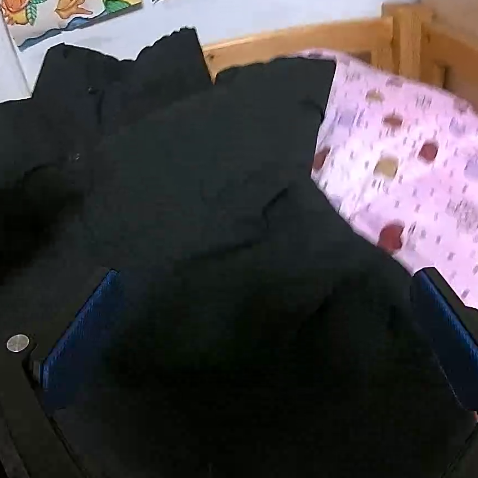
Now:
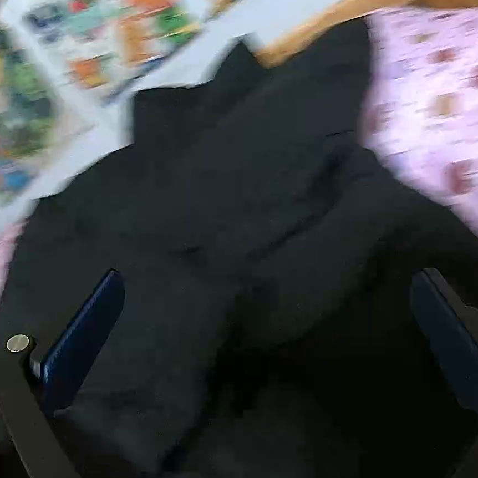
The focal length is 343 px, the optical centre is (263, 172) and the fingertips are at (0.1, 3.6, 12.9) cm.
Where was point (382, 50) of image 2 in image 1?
[337, 96]
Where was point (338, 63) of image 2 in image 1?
[308, 98]
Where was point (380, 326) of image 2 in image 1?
[326, 355]
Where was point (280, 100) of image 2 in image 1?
[241, 113]
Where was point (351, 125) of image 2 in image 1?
[309, 160]
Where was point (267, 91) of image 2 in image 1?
[219, 97]
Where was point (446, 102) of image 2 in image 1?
[394, 165]
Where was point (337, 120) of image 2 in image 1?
[296, 152]
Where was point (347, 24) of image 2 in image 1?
[312, 60]
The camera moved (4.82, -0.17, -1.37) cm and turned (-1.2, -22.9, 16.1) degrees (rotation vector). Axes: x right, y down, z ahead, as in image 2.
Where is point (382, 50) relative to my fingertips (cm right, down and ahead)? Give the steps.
Same point in image 1: (337, 96)
Lens distortion: too large to triangulate
Depth ≈ 26.8 cm
Right of the camera ≈ 10.2 cm
Down from the camera ≈ -10.4 cm
From the fingertips = (right, down, depth) − fingertips = (10.2, -10.4, 26.8) − (0.1, 3.6, 12.9) = (10.1, -14.0, 13.9) cm
Between the fingers? no
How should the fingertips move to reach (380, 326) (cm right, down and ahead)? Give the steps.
Same point in image 1: (326, 355)
Lens distortion: noticeable, but triangulation still works here
Without the rotation = (326, 355) rotated by (1.2, 22.9, -16.1) degrees = (547, 332)
Parallax in x = 547 − 380 = 167 px
Pixels from centre = 547 − 263 = 284 px
Depth = (focal length × move right − pixels from centre × move ahead) / parallax = (343 × 4.82 − 284 × (-1.37)) / 167 = (1653.26 − (-389.08)) / 167 = 2042.34 / 167 = 12.2 cm
Right of the camera ≈ 4.7 cm
Down from the camera ≈ 6.2 cm
From the fingertips = (right, down, depth) − fingertips = (4.7, 6.2, 12.2) − (0.1, 3.6, 12.9) = (4.6, 2.6, -0.7) cm
Between the fingers? no
